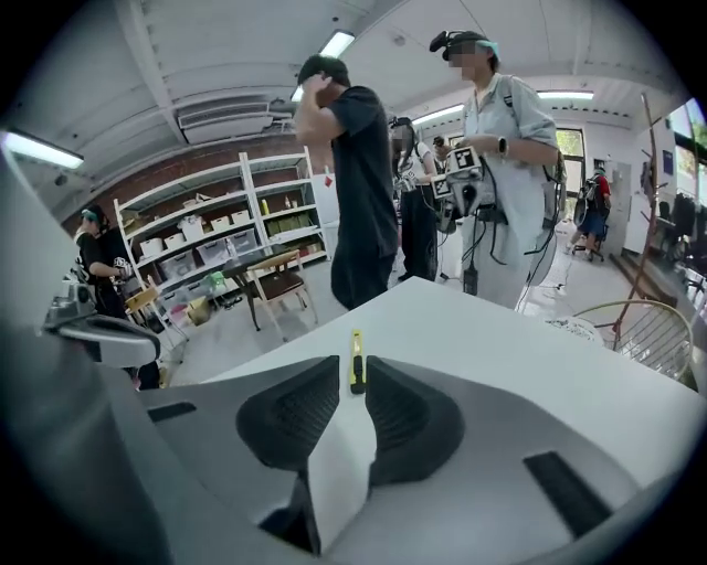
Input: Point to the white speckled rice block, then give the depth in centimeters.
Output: No white speckled rice block in view.
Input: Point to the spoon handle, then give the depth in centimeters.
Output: No spoon handle in this image.
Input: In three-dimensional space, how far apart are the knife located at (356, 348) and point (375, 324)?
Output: 5.0 cm.
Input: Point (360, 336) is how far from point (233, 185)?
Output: 342.7 cm.
